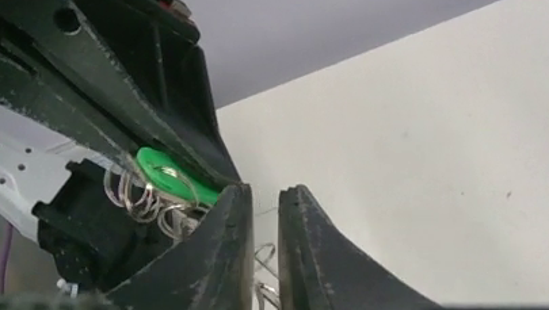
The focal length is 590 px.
Depth estimate for the point at (x=538, y=41), please. Use a full sentence.
The range from the camera to the point at (x=538, y=41) is 64.7 centimeters.
Report the point-to-point distance between the point at (x=376, y=168) and the point at (x=538, y=41). Use a full sentence.
The point at (x=376, y=168) and the point at (x=538, y=41) are 24.4 centimeters apart.
camera to the point at (x=221, y=3) distance pls
Use a full sentence.
The depth of the point at (x=221, y=3) is 74.5 centimeters.
